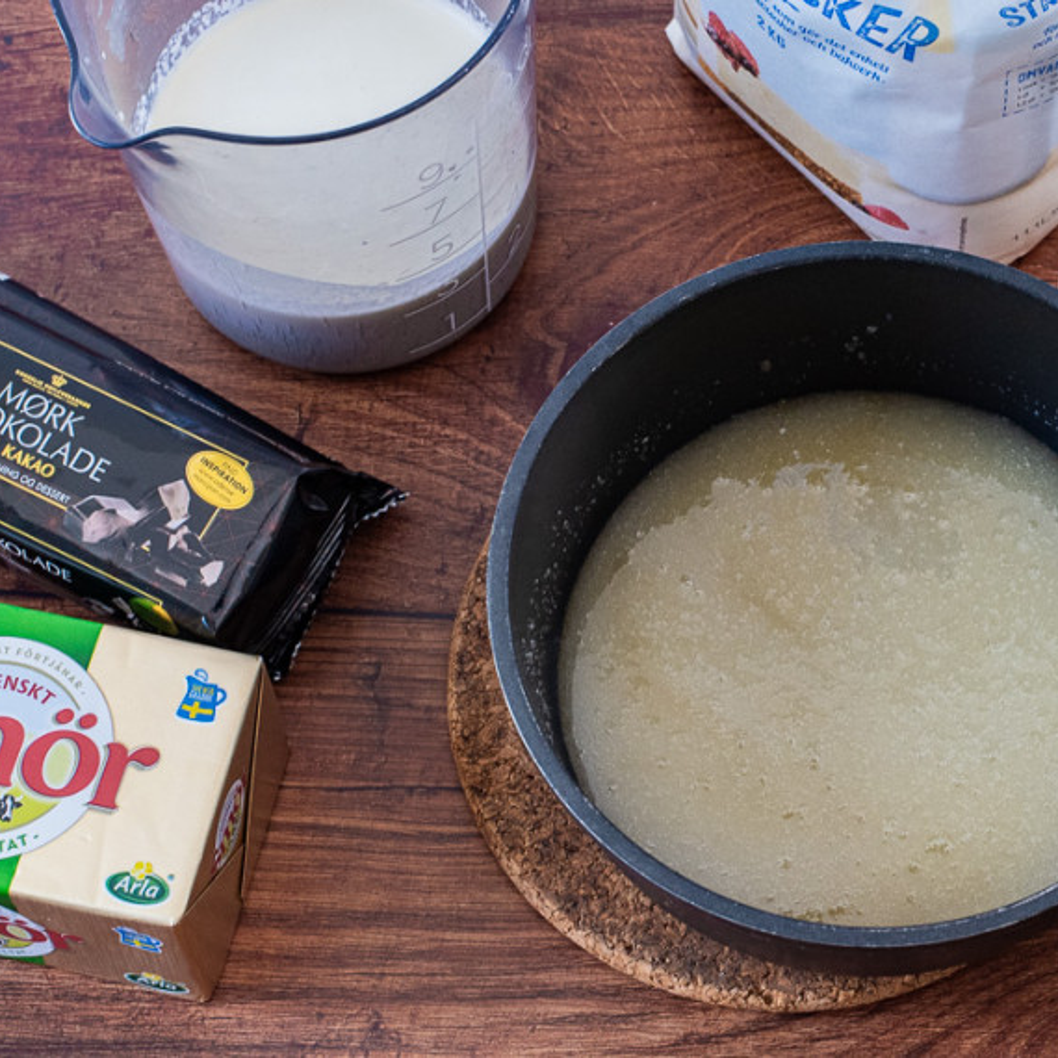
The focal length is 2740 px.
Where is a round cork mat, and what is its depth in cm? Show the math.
Pixel: (594, 873)
Opposite edges: (450, 717), (804, 1012)
Span in the image = √((804 − 450)² + (1012 − 717)²) = 461 px
Real span ≈ 12.5 cm
Depth = focal length × real span ÷ span in the image = 2740 × 12.5 ÷ 461 = 74.3 cm
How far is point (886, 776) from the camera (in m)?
0.719
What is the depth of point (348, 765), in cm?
76.4
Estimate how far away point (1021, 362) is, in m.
0.747
